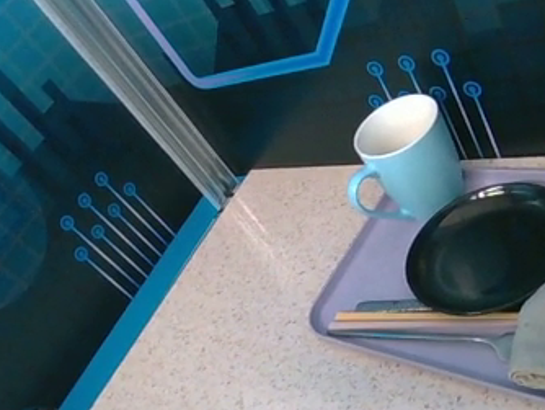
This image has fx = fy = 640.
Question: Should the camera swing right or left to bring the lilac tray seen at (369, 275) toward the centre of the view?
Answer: right

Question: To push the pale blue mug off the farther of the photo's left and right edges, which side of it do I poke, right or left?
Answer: right

